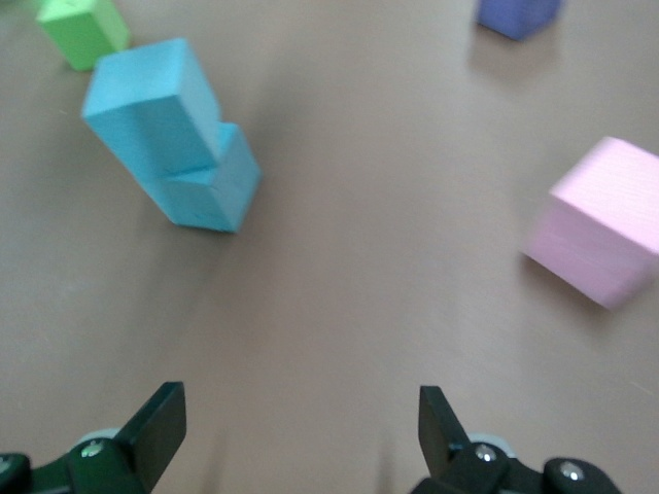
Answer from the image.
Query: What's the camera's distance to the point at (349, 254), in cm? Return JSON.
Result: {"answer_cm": 29.3}
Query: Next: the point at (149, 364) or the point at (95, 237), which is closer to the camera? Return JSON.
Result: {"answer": "point at (149, 364)"}
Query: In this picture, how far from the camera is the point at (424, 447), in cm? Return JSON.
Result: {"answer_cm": 13.9}
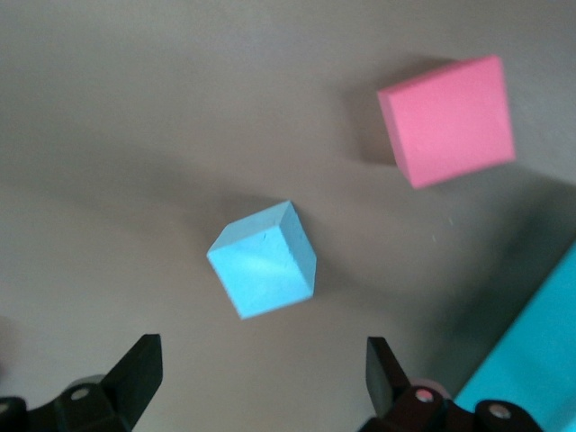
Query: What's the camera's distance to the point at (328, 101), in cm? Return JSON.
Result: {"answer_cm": 25.8}
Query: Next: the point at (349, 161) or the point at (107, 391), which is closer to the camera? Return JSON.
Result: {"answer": "point at (107, 391)"}
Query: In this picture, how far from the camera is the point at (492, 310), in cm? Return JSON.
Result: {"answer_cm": 30.5}
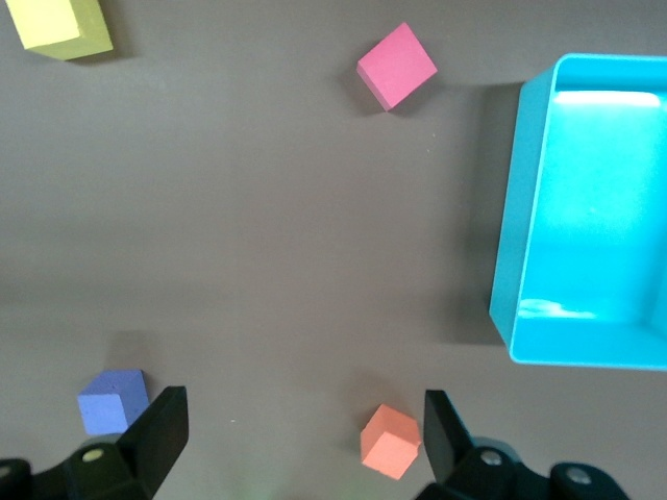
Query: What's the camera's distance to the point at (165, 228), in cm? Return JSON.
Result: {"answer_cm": 52.6}
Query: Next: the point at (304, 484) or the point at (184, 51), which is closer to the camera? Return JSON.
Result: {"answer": "point at (184, 51)"}
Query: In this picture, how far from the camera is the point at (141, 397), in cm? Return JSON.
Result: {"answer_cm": 57.9}
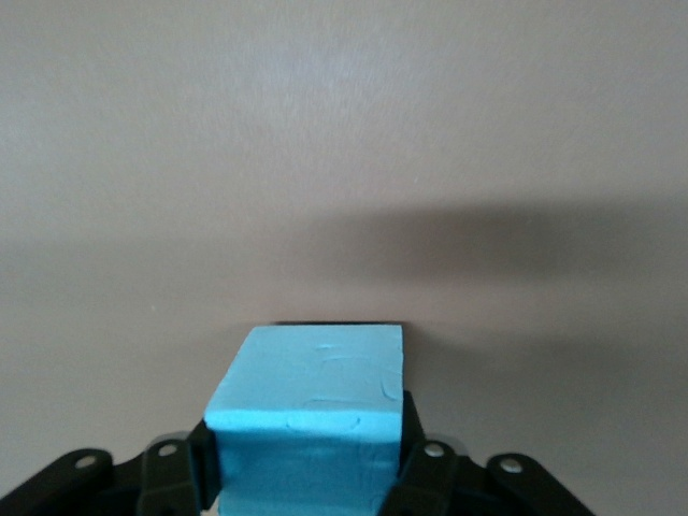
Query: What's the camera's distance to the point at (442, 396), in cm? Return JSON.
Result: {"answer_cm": 19.1}
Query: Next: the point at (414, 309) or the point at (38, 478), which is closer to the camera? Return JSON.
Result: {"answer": "point at (38, 478)"}
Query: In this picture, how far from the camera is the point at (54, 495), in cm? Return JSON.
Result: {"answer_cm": 9.5}
